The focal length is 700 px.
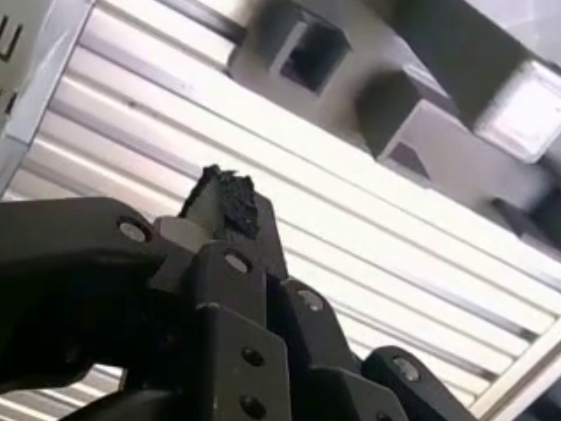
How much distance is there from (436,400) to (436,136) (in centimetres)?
28.8

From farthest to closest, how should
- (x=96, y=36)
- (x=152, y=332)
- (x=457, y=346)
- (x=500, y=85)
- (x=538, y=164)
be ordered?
(x=457, y=346), (x=538, y=164), (x=96, y=36), (x=500, y=85), (x=152, y=332)

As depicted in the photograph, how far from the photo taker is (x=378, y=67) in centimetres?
36.4

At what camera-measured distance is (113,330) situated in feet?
0.343

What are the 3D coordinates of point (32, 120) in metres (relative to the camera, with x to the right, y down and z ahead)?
(-0.130, -0.047, 0.356)

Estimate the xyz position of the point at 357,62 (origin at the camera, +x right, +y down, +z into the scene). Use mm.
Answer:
(38, -75, 362)

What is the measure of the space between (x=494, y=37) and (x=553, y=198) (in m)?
0.175

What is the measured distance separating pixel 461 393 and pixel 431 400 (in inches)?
16.00

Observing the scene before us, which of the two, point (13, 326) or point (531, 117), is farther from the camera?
point (531, 117)

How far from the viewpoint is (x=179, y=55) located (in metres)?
0.355

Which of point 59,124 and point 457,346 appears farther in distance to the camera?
point 457,346

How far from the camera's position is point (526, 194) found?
407 millimetres

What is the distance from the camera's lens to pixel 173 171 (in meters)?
0.387

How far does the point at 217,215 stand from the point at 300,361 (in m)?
0.043

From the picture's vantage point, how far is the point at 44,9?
0.570 feet

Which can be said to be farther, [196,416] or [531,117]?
[531,117]

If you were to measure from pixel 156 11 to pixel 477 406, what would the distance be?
1.128ft

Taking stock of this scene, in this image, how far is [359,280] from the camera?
0.435 m

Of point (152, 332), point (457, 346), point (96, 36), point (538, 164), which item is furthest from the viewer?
point (457, 346)

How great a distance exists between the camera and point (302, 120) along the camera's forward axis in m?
0.379

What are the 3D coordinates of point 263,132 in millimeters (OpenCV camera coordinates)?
(-10, -42, 380)

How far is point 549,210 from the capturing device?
40.4 cm
